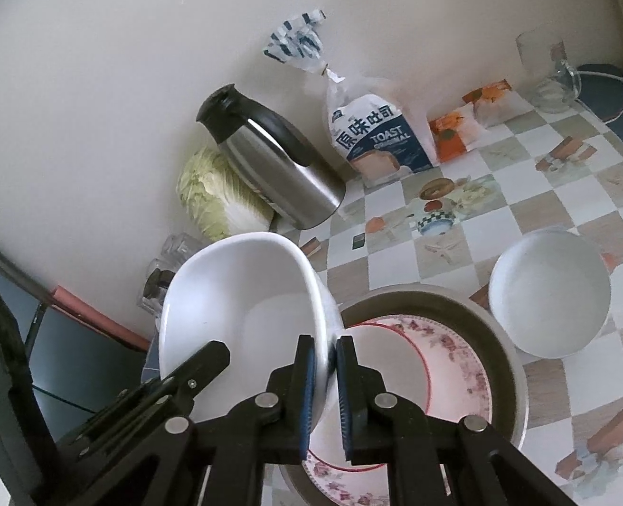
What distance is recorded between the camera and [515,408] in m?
0.147

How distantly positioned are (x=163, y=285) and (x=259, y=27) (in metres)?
0.553

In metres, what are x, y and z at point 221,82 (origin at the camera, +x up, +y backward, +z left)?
(0.304, -0.437, 0.161)

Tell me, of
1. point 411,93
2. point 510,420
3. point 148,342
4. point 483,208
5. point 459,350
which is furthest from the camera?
point 148,342

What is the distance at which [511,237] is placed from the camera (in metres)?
0.270

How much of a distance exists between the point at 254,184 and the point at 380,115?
0.749ft

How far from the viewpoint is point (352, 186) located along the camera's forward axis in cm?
51.0

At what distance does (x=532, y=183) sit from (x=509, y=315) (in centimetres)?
19.2

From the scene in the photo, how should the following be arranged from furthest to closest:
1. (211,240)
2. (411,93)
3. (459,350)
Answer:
(211,240) > (411,93) > (459,350)

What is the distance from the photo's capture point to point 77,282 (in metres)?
1.049

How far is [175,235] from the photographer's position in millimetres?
770

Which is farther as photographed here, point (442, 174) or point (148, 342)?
point (148, 342)

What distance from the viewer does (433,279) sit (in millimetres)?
312

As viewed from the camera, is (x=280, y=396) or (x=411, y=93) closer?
(x=280, y=396)

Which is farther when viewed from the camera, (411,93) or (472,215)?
(411,93)

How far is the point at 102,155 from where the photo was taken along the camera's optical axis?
55.6 cm

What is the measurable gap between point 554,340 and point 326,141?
0.485 metres

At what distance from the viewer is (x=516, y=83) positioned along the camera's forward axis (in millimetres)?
350

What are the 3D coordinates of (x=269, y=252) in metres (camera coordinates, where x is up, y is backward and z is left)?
(0.000, -0.148, 0.021)

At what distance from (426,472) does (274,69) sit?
52.2 cm

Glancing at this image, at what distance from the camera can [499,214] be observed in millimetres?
295

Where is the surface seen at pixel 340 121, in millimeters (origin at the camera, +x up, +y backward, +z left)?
(182, -373, -39)

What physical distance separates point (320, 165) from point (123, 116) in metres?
0.446
